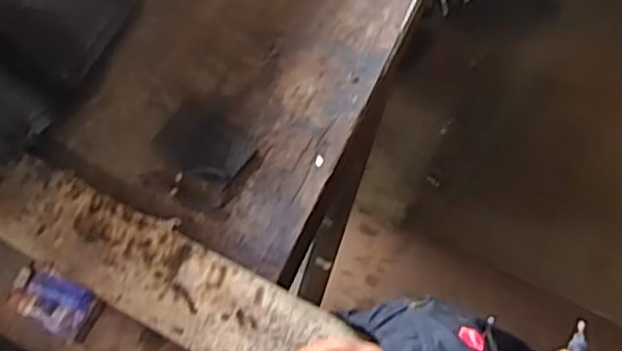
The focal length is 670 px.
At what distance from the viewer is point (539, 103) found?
1507 mm

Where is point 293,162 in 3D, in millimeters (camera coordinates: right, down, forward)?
(-21, -16, 798)

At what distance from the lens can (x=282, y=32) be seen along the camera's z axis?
0.865m

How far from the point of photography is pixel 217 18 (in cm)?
87.7

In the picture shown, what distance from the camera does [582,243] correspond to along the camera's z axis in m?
1.521

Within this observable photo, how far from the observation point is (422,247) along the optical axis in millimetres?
1583

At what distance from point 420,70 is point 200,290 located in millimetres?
1176

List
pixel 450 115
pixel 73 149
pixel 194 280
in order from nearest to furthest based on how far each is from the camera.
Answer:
pixel 194 280, pixel 73 149, pixel 450 115

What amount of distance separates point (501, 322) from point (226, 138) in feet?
3.278

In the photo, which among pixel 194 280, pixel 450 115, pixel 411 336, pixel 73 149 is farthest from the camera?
pixel 450 115

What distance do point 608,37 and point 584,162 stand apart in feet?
0.972

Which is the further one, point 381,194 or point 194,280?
point 381,194

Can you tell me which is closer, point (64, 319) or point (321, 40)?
point (64, 319)

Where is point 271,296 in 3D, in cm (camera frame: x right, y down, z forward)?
(-4.2, 12.7, 72.3)

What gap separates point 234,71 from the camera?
84.3cm

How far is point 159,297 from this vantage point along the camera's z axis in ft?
2.413

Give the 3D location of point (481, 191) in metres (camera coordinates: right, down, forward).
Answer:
(0.395, 0.035, 1.552)

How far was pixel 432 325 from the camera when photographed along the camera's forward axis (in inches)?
23.50

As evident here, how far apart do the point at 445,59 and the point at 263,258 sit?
1119mm

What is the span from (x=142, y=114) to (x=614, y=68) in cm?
115.3

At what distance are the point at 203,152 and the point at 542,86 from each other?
0.972 m

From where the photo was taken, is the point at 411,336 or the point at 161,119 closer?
the point at 411,336

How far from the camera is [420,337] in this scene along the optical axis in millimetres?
583
